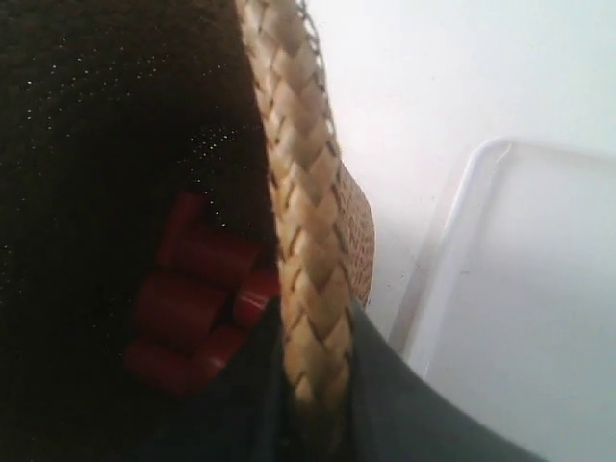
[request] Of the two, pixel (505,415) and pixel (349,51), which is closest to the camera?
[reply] pixel (505,415)
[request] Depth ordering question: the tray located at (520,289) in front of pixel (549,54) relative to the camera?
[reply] yes
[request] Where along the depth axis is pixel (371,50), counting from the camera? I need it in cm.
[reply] 43.8
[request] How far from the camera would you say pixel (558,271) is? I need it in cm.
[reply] 30.8
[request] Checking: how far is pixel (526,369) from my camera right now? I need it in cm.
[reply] 28.6
